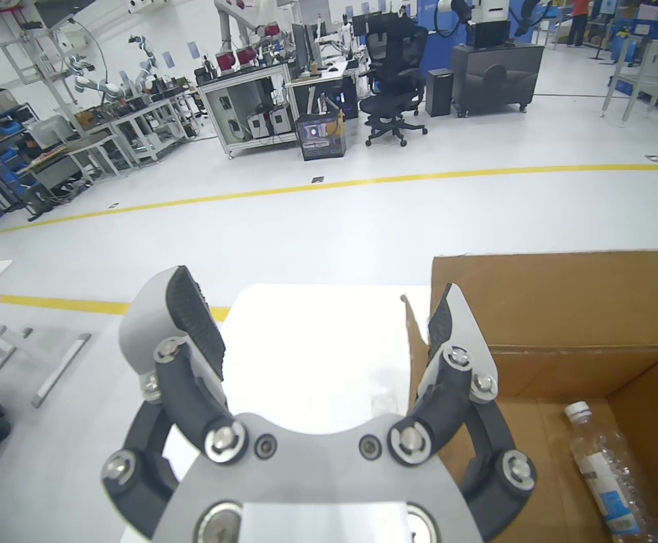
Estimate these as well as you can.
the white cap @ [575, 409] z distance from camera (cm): 32
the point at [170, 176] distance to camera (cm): 323
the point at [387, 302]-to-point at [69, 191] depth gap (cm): 301
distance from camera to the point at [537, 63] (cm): 231
